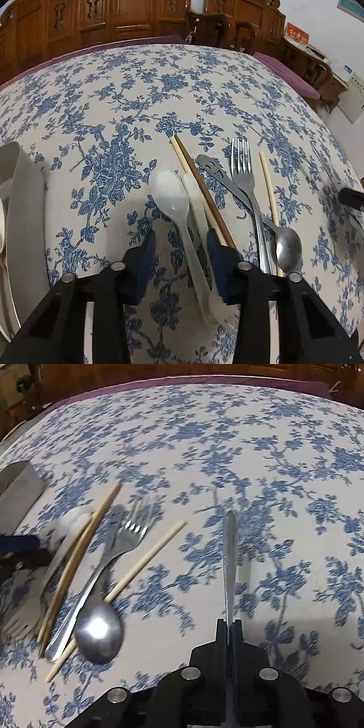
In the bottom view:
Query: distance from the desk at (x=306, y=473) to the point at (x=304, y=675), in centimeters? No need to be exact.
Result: 22 centimeters
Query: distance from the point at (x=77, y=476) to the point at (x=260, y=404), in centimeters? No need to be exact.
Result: 35 centimeters
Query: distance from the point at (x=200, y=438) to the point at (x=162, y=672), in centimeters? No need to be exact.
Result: 29 centimeters
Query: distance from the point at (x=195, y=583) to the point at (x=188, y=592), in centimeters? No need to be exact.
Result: 1 centimeter
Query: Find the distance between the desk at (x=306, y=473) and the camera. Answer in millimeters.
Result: 236 millimeters
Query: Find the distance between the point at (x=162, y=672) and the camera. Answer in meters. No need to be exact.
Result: 0.15 meters
